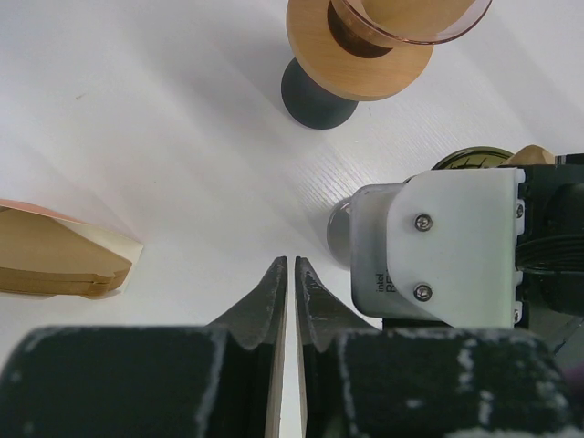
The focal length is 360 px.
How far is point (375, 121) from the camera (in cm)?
42.4
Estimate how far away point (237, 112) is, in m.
0.39
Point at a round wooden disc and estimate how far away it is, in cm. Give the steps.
Position in the image: (353, 78)
Endpoints: (286, 27), (411, 82)
Size in pixels = sqrt((411 - 286)^2 + (82 - 27)^2) = 137 px
True size ≈ 10.6 cm
Distance = focal length * true size / size in pixels = 360 * 10.6 / 137 = 27.9 cm
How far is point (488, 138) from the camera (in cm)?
45.3
